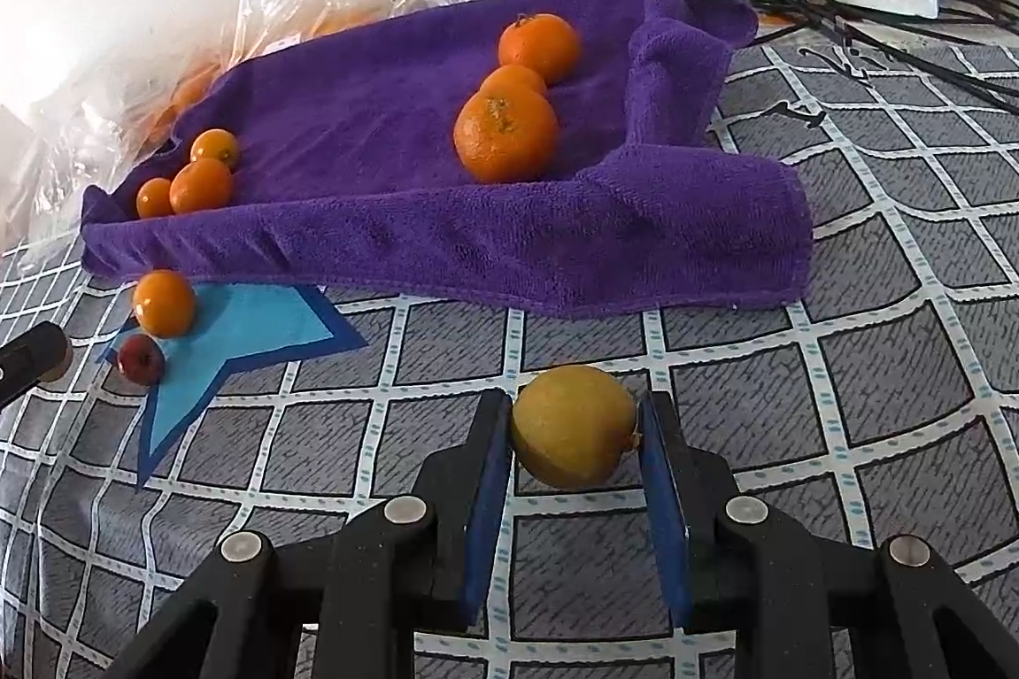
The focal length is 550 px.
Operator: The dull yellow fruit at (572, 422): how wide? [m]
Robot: Approximately 0.025 meters.
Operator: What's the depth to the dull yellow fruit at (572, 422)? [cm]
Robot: Maybe 10.6 centimeters.
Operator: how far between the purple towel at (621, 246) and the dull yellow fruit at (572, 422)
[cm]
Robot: About 6.4 centimeters, straight-line.
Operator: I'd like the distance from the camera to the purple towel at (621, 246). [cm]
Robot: Its depth is about 15.6 centimeters.
